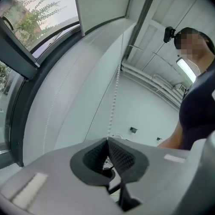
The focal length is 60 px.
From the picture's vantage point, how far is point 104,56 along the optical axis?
31.0 centimetres

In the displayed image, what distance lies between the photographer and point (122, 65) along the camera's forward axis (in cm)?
166.7

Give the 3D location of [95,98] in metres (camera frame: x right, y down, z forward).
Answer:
(-0.115, -0.083, 0.586)

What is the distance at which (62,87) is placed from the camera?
0.800 feet

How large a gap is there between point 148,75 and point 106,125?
1860 millimetres

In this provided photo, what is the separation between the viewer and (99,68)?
1.077 feet

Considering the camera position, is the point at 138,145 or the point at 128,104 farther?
the point at 128,104

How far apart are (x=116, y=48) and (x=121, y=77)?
5.542 ft

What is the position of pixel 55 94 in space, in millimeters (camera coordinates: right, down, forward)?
(-229, -58, 238)

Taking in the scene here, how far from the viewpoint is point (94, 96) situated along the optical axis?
520 mm

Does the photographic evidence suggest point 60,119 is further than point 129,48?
No

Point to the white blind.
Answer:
[100, 12]

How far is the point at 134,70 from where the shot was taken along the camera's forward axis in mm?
1617

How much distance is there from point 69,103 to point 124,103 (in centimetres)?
180.3

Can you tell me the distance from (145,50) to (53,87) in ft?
6.757

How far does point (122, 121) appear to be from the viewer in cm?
183.9

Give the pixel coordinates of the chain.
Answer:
(115, 96)

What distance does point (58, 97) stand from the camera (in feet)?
0.777

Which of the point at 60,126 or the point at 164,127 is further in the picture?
the point at 164,127
